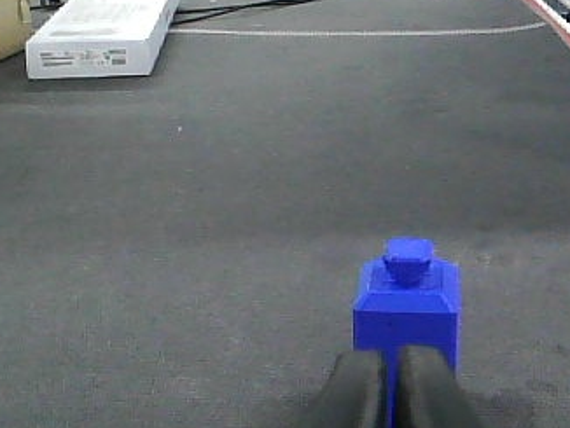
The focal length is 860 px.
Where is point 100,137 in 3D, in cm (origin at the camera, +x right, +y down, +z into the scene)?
(-17.8, -7.6, 87.2)

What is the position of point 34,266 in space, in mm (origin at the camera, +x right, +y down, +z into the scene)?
(-165, 35, 606)

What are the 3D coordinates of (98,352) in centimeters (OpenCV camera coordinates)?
(-10.2, 7.7, 50.0)

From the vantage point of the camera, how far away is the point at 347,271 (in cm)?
57.7

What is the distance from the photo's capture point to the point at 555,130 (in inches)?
32.96

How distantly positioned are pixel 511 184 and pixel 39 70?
0.62 m

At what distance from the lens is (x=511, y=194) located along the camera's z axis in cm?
68.9

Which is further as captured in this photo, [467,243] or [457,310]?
[467,243]

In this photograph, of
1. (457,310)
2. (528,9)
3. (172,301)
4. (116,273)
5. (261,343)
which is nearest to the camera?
(457,310)

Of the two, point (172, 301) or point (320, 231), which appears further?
point (320, 231)

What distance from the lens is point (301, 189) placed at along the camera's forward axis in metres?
0.72

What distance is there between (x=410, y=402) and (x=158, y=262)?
0.51 m

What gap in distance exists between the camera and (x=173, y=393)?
0.46 meters

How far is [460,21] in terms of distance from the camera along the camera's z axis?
4.499ft

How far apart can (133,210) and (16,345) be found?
0.20m

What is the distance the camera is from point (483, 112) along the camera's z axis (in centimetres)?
90.3

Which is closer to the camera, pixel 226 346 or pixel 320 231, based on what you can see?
pixel 226 346

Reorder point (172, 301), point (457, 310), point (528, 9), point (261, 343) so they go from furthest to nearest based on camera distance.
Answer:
1. point (528, 9)
2. point (172, 301)
3. point (261, 343)
4. point (457, 310)

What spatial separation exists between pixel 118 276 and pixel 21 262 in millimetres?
73

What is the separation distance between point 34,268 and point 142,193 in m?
0.14

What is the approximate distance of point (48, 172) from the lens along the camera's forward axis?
782mm

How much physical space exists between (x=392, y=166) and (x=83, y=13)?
638 mm

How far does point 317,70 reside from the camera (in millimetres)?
1094
